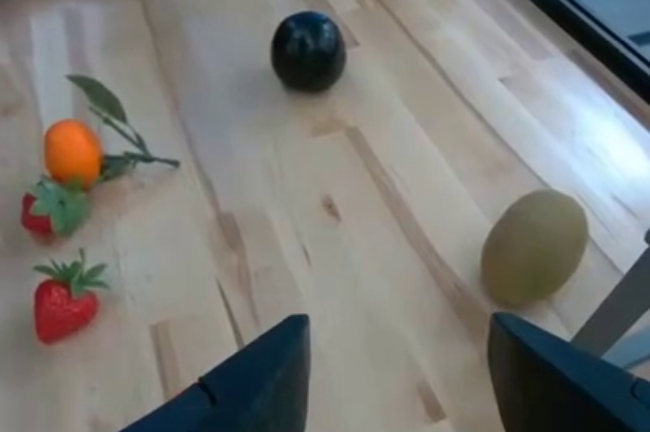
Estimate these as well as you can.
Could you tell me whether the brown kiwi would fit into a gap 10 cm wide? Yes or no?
Yes
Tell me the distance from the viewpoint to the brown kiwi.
28.5 cm
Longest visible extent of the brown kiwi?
7.1 cm
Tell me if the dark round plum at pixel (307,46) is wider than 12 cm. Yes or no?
No
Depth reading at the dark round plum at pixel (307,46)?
39.3 cm
